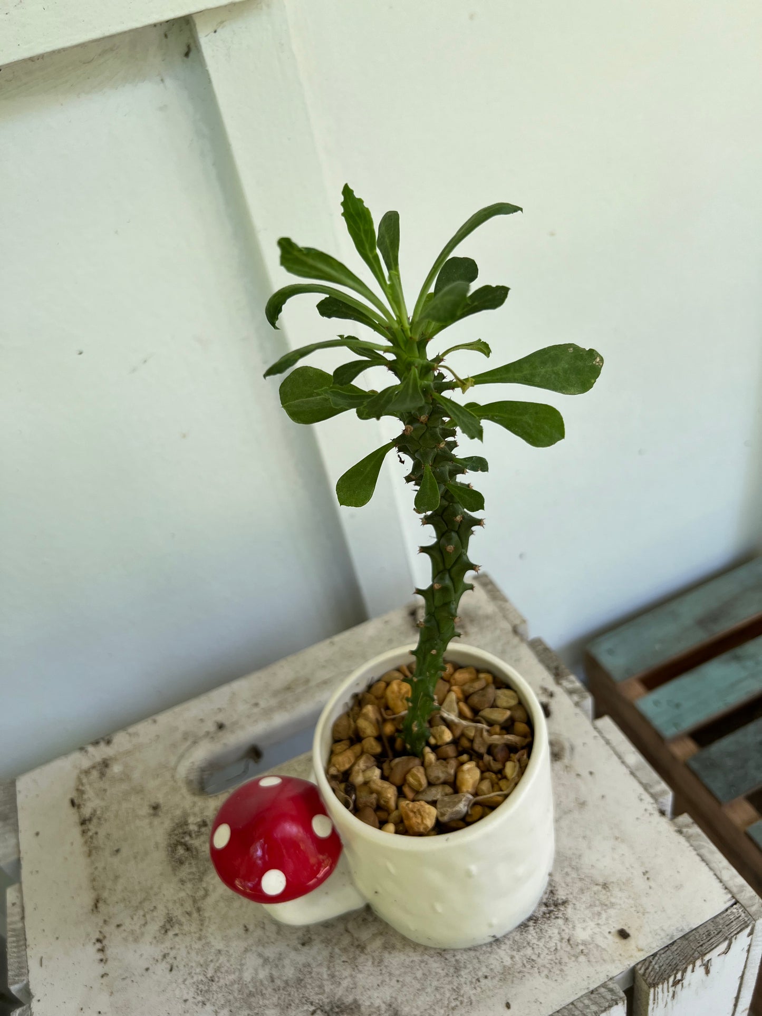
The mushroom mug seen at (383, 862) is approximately 12 centimeters in width.
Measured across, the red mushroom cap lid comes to 4 centimeters.
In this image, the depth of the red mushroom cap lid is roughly 34 centimeters.
